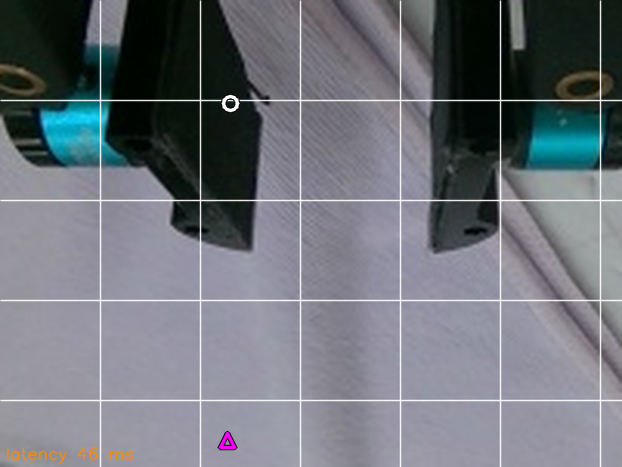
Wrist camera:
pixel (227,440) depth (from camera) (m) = 0.272
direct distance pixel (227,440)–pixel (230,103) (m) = 0.202
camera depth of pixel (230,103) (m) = 0.098
